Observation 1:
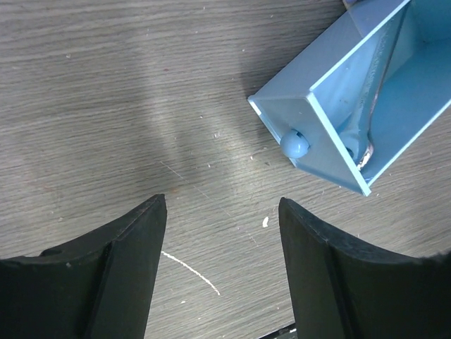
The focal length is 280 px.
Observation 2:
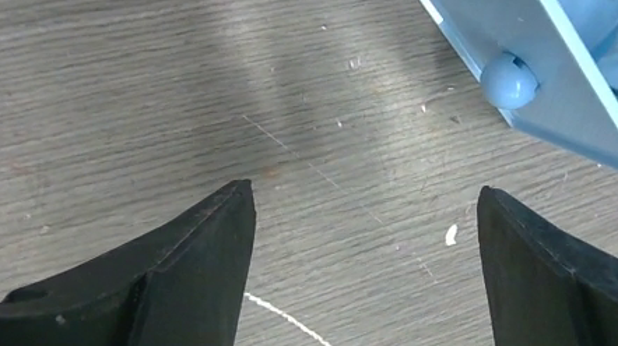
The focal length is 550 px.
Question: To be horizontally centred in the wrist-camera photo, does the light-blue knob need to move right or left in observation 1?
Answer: Left.

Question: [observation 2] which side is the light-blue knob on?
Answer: Right.

